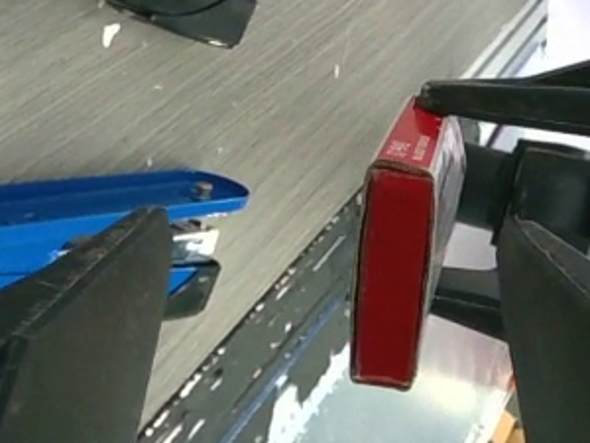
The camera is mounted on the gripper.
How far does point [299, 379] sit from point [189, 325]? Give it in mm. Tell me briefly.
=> Close to 140 millimetres.
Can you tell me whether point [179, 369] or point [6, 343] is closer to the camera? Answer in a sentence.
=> Point [6, 343] is nearer the lens.
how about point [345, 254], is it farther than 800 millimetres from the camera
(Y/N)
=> N
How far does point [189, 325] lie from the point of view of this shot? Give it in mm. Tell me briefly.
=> Roughly 402 millimetres.
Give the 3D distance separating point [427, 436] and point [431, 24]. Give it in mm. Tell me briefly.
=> Around 443 millimetres.
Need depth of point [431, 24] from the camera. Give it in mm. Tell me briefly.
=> 556 millimetres from the camera.
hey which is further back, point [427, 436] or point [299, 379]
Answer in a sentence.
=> The more distant is point [427, 436].
